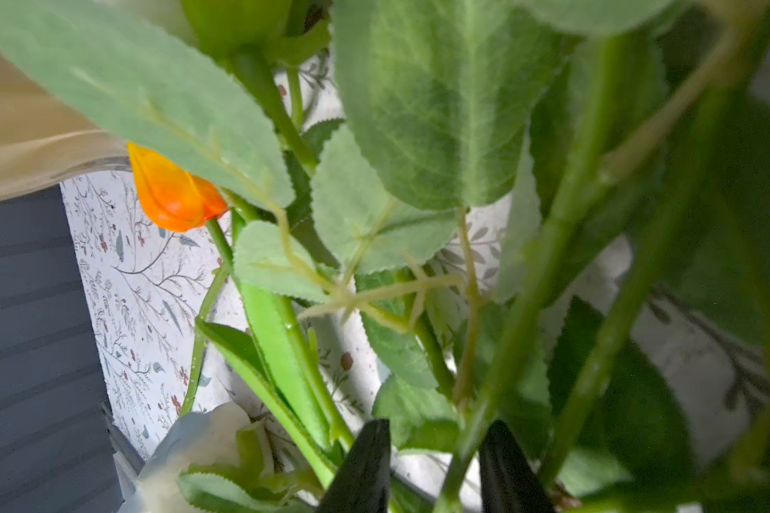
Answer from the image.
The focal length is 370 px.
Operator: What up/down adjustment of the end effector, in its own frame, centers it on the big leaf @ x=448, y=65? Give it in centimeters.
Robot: up: 8.3
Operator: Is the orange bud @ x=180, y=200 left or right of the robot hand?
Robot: left
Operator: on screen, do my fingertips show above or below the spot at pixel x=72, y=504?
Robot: Above.
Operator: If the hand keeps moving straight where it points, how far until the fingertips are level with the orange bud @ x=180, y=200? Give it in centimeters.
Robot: 6.4
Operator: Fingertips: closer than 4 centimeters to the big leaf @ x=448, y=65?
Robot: No.
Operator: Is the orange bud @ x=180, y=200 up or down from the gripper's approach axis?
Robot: up
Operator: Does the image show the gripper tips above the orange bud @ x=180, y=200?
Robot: No.
